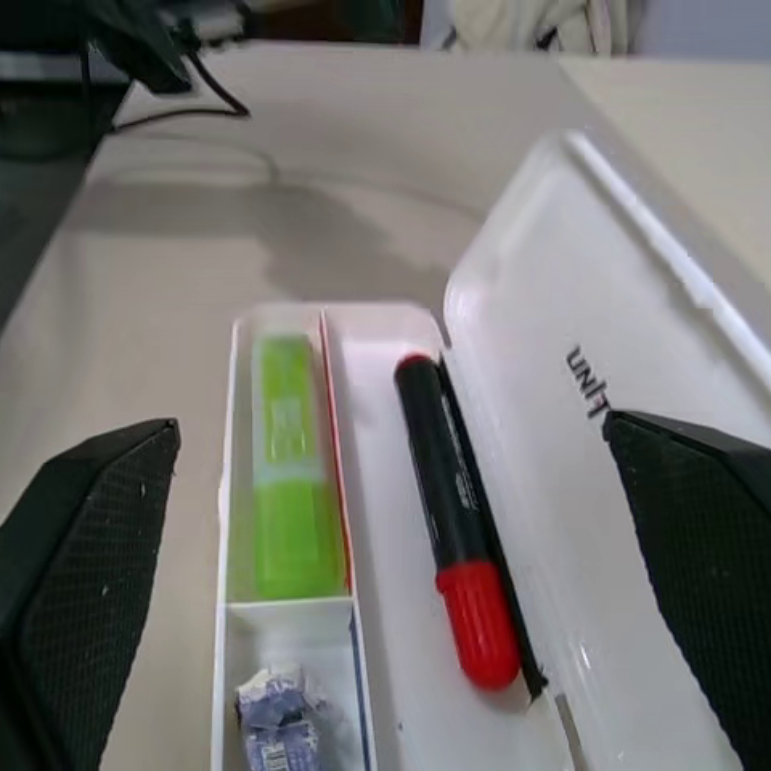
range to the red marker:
180 mm
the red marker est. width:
16 mm
